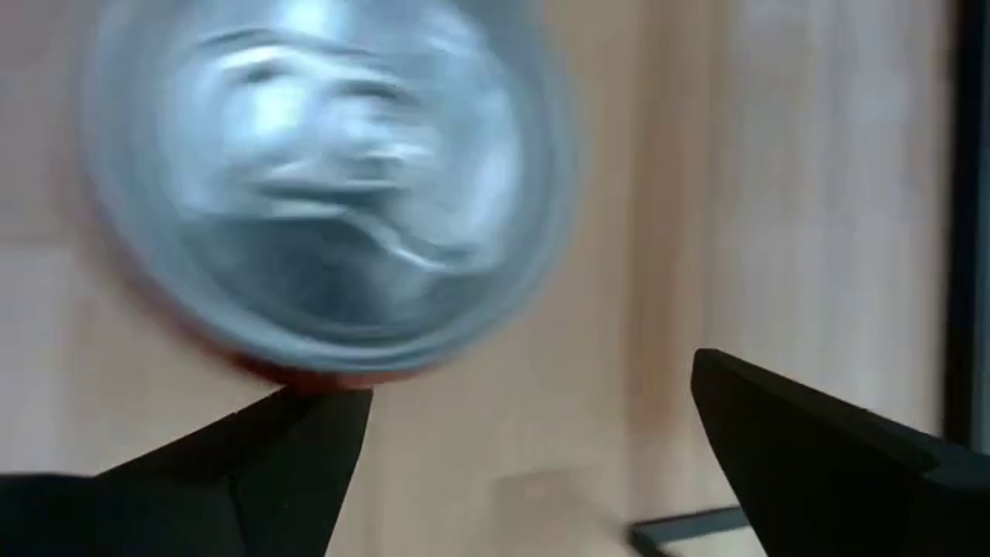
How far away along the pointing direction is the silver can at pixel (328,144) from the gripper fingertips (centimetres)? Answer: 7.8
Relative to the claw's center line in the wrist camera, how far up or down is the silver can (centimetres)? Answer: up: 3.9
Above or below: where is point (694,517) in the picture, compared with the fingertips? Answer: below
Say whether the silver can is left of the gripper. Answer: yes
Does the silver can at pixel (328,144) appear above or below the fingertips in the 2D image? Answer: above
